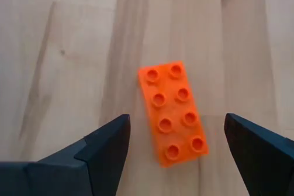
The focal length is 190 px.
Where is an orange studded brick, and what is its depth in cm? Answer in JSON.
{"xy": [173, 114], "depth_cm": 11.3}
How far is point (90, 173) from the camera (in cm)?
6.1
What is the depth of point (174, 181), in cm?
12.4
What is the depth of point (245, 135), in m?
0.084
